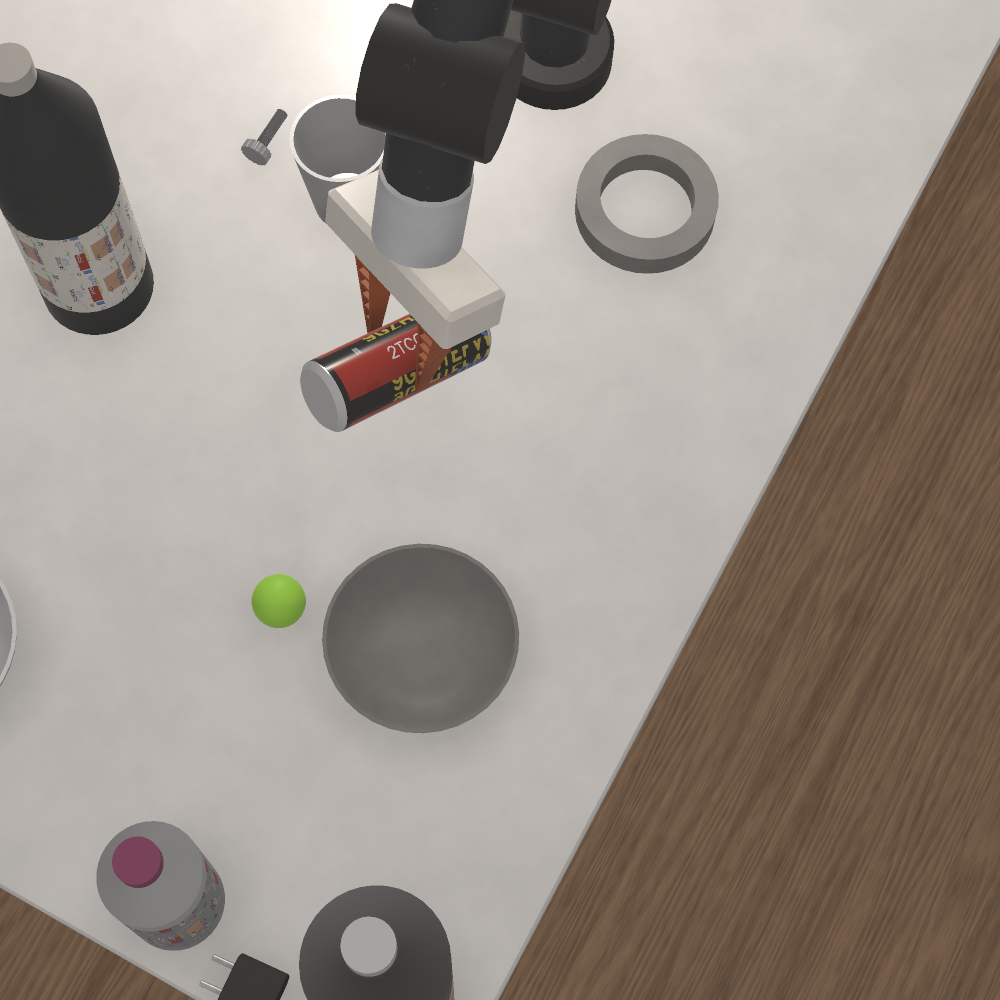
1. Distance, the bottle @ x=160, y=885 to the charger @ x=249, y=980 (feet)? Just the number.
0.5
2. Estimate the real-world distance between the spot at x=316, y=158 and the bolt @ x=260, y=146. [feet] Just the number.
0.2
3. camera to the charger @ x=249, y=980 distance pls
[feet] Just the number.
4.2
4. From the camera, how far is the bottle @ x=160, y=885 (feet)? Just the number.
3.9
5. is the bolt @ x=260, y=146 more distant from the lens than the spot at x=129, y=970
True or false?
False.
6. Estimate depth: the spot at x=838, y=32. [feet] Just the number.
5.2
